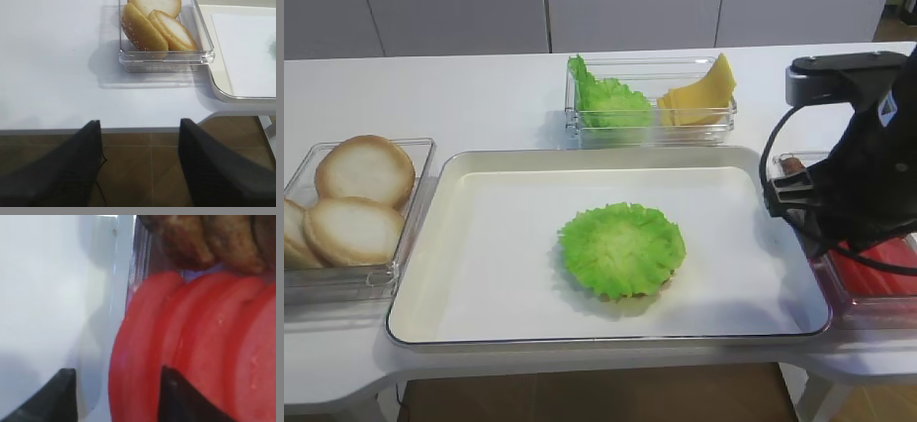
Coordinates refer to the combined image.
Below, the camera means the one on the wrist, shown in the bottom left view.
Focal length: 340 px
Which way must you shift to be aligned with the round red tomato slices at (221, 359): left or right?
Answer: Right for the round red tomato slices at (221, 359).
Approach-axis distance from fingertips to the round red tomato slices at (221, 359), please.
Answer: That'd be 2.8 cm.
